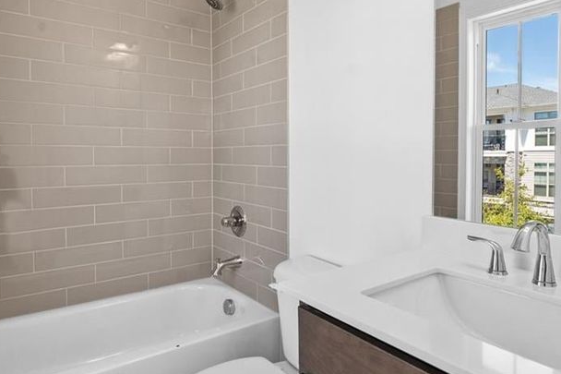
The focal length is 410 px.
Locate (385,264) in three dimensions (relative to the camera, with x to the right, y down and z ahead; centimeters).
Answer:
(28, 21, 110)

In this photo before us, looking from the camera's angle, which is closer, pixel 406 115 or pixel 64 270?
pixel 406 115

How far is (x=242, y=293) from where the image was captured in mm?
2226

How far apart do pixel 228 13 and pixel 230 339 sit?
1689mm

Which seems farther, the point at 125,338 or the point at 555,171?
the point at 125,338

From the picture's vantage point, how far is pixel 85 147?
2.11 m

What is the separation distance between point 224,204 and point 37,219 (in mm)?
915

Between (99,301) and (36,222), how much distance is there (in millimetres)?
491

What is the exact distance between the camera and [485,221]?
1150 mm

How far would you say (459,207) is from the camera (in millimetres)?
1217

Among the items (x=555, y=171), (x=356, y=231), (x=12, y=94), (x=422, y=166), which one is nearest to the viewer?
(x=555, y=171)

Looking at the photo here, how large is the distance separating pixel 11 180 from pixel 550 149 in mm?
2129

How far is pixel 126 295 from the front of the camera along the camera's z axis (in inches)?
88.0

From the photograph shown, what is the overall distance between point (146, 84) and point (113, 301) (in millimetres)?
1136

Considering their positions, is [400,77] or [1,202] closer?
[400,77]

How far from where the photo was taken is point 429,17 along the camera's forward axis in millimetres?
1239

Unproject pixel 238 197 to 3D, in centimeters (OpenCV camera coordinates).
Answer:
(-23, 5, 226)

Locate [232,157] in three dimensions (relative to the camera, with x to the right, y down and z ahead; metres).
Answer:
(-0.27, -0.17, 2.30)

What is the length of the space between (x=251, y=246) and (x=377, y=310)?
4.64 feet

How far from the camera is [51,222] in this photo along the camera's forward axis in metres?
2.05

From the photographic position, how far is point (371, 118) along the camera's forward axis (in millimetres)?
1470

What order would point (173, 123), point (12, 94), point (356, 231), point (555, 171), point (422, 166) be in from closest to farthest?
point (555, 171), point (422, 166), point (356, 231), point (12, 94), point (173, 123)

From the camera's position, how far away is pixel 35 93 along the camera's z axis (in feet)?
6.46
